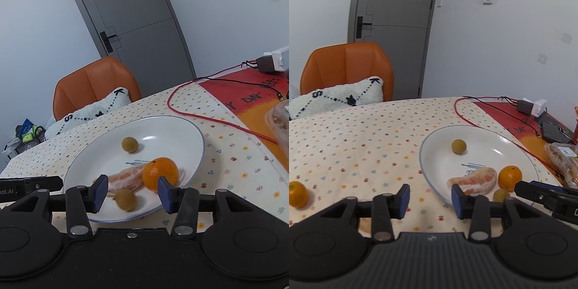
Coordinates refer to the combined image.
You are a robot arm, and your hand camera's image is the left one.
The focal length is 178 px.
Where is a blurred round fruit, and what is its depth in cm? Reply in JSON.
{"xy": [126, 199], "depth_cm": 19.6}
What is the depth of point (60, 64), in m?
1.694
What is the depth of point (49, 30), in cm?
149.5
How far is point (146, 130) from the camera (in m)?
0.311
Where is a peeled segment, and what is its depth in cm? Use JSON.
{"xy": [127, 178], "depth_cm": 22.1}
